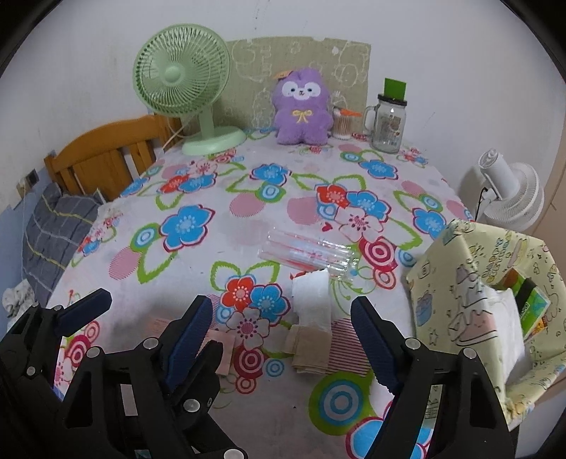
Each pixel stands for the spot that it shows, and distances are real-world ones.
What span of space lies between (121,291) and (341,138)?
0.565m

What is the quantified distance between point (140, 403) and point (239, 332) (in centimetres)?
14.6

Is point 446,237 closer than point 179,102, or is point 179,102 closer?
point 446,237

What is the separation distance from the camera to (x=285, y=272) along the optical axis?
228mm

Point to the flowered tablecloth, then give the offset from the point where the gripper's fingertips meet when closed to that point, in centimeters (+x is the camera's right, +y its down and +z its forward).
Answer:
(247, 406), offset (-2.8, 9.4, 0.7)

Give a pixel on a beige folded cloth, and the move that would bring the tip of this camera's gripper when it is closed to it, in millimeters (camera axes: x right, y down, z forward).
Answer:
(311,348), offset (23, 49, 31)

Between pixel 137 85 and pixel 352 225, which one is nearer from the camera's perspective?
pixel 352 225

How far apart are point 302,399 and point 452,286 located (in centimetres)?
14.3

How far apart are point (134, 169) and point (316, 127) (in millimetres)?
703

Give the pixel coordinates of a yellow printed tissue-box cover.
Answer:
[470, 300]

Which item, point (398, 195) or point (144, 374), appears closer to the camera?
point (144, 374)

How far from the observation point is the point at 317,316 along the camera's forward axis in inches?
7.05

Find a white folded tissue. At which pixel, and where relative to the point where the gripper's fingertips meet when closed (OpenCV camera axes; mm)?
(313,300), offset (27, 15, 59)

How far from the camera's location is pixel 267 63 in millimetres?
435

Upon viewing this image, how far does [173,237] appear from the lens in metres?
0.271

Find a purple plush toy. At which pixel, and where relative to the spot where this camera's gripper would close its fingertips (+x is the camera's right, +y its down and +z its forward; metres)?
(302, 109), offset (0.047, -0.333, 0.292)

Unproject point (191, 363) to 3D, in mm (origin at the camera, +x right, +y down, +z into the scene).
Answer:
(-39, 53, 79)

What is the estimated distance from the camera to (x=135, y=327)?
7.12 inches

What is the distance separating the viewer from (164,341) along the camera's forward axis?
0.072 meters

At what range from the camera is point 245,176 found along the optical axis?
0.369 metres

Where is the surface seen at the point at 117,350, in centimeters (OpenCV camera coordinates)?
(-17.2, 11.4, 15.9)

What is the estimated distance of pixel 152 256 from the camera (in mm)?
249
